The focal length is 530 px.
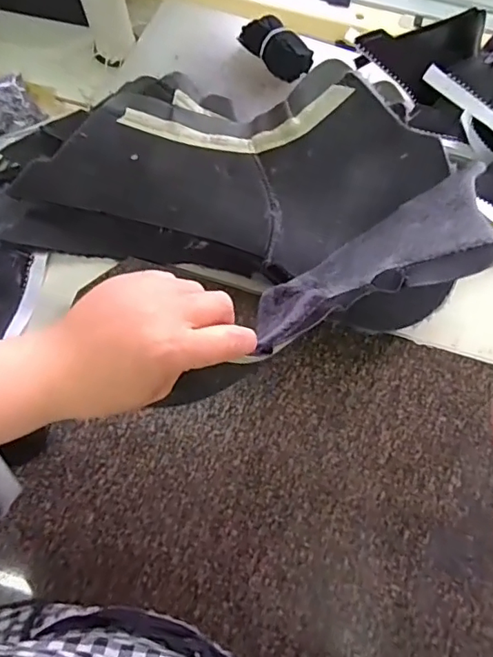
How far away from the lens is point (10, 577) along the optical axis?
491 millimetres

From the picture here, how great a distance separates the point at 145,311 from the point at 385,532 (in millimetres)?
335

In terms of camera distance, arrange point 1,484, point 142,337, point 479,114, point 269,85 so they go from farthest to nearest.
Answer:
point 269,85 → point 479,114 → point 1,484 → point 142,337

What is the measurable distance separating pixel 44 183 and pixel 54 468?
0.285 meters

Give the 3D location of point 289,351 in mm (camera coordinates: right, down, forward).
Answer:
(44, 23, 537)

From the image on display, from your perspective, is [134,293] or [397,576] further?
[397,576]

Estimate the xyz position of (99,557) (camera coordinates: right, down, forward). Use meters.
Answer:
(-0.131, 0.204, 0.494)

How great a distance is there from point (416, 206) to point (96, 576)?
0.426 meters

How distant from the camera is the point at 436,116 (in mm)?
570

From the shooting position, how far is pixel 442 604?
476 mm

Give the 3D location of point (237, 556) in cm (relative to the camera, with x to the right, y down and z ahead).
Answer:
(-0.7, 20.4, 49.0)

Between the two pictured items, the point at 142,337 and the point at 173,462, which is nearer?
the point at 142,337

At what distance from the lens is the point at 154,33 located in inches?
25.38

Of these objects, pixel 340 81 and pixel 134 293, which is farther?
pixel 340 81

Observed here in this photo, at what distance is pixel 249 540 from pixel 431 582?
0.166 m

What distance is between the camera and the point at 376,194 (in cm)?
52.1

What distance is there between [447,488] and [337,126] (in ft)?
1.198

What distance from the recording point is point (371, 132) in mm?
514

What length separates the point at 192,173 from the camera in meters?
0.537

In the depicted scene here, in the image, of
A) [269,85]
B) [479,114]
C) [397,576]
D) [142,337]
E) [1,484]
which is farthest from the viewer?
[269,85]

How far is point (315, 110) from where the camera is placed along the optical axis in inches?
20.18

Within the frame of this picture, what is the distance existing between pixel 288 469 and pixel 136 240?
0.295 meters

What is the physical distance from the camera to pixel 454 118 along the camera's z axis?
56.0 centimetres
